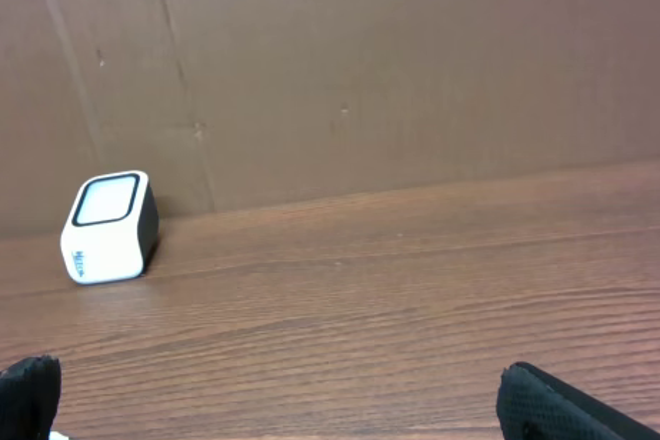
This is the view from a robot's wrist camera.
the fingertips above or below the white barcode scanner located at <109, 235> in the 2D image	below
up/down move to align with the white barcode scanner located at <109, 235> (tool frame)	159 millimetres down
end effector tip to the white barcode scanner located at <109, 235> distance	450 millimetres
